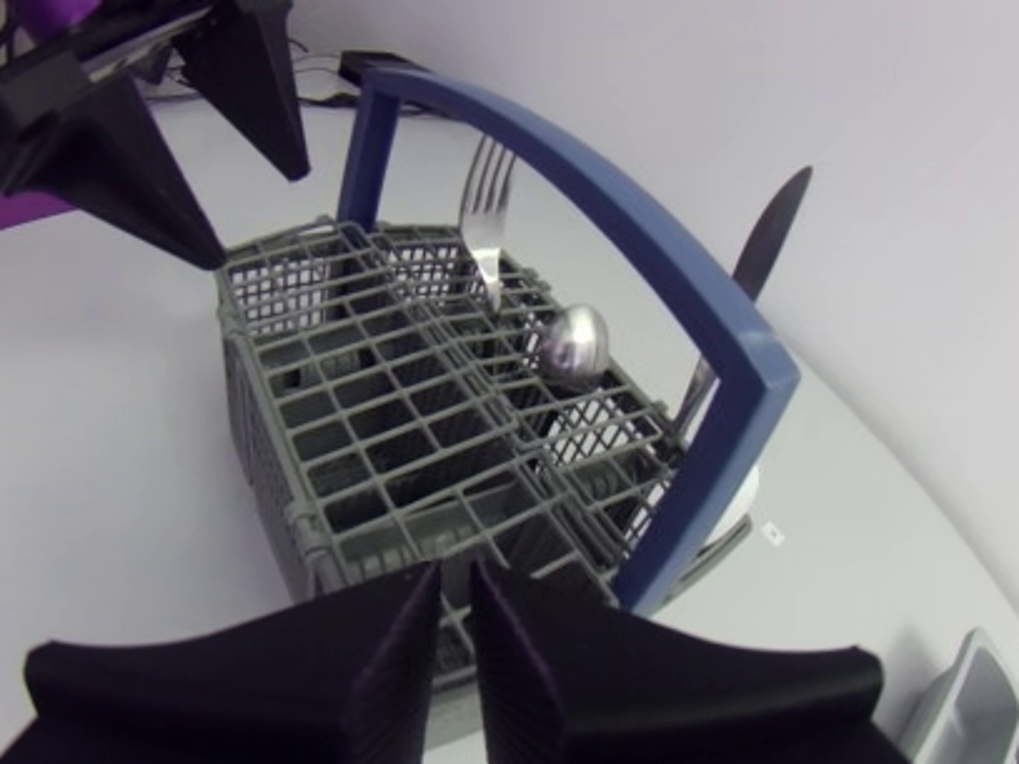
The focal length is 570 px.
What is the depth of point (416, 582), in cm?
8.5
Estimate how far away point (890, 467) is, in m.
0.459
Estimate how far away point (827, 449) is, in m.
0.449
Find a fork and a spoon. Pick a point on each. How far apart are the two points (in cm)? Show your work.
Fork: at (486, 179), depth ≈ 21.7 cm
Spoon: at (572, 339), depth ≈ 21.1 cm
Offset across the image ≈ 7.5 cm
Depth offset = 21.7 − 21.1 = 0.6 cm
Total distance = √(offset across the image² + depth offset²) = √(7.5² + 0.6²) = 7.5 cm
